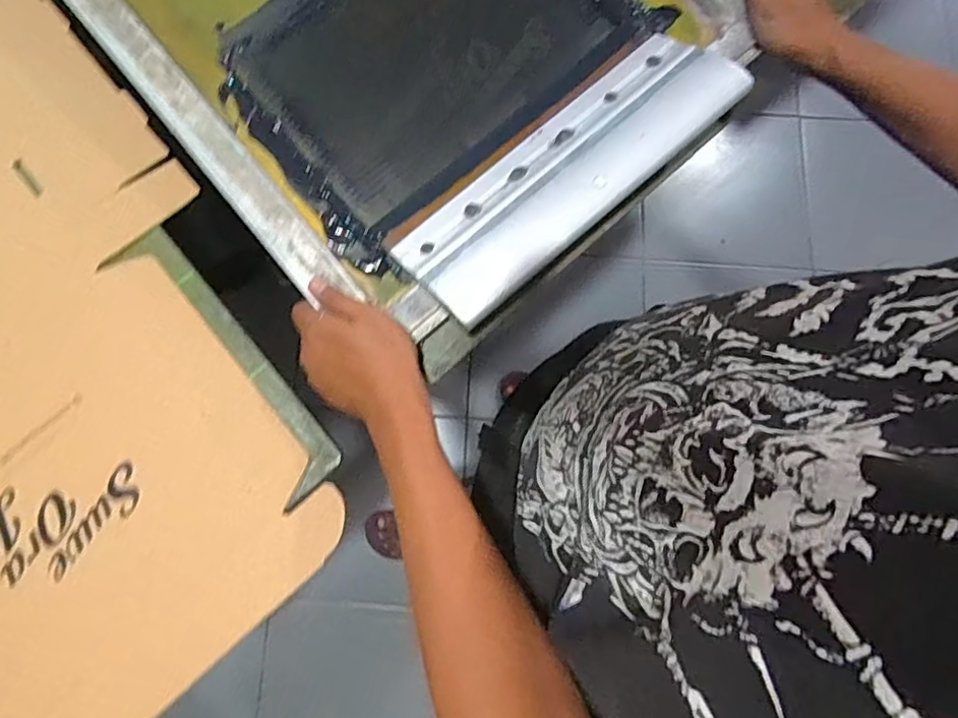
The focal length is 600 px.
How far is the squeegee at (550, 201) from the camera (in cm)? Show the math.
Opposite edges: (394, 317), (729, 59)
Actual size ≈ 34.3 cm
Size in pixels = sqrt((729 - 394)^2 + (317 - 59)^2) = 423 px
Distance = focal length * actual size / size in pixels = 600 * 34.3 / 423 = 48.7 cm
